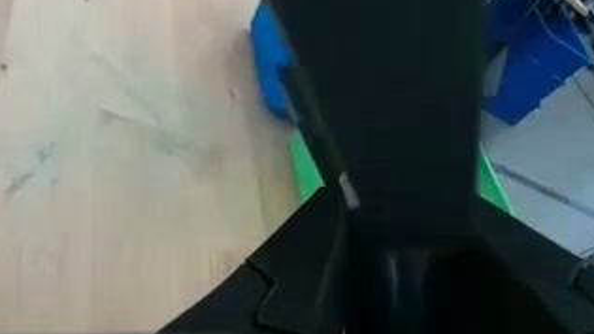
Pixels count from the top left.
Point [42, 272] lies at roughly 23.8cm from the camera.
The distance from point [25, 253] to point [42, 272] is 0.9cm.
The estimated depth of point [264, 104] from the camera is 39.7cm.
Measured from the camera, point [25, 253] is 23.7cm away.
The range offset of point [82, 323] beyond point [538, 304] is 17.0cm.
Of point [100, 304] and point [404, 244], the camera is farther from point [100, 304].
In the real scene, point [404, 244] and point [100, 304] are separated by 18.7cm, point to point.
